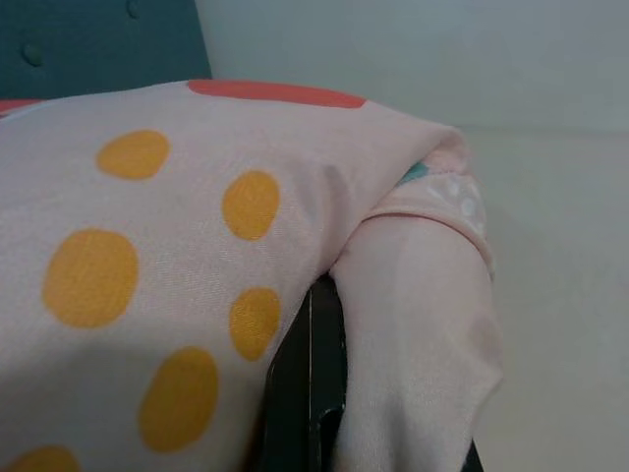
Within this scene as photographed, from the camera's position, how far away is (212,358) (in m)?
0.065

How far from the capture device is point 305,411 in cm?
6.6

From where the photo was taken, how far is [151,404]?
6.0cm

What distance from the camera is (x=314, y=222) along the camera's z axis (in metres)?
0.086

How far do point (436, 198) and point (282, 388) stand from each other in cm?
6.8

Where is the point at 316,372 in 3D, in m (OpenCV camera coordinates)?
(0.000, 0.024, 0.070)

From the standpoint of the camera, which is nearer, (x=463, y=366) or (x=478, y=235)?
(x=463, y=366)

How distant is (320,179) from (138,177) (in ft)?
0.124

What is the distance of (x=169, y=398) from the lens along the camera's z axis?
2.41 inches

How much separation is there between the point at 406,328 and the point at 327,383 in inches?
0.70

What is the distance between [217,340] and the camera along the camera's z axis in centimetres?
6.5

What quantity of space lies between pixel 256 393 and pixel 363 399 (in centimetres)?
1.9

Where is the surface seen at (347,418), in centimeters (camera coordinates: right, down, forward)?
(0.5, 3.0, 6.5)

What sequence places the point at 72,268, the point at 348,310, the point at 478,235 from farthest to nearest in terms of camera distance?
the point at 478,235
the point at 348,310
the point at 72,268

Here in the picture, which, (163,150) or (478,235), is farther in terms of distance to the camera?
(478,235)

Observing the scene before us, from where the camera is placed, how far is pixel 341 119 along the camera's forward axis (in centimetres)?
10.6

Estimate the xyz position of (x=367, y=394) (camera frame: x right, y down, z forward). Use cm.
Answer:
(0.9, 2.7, 6.6)

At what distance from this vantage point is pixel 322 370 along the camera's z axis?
70 millimetres

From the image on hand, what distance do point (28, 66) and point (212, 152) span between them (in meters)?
0.509

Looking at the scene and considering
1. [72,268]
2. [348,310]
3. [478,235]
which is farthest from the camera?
[478,235]

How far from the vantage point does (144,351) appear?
60 mm

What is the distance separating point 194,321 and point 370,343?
31 mm
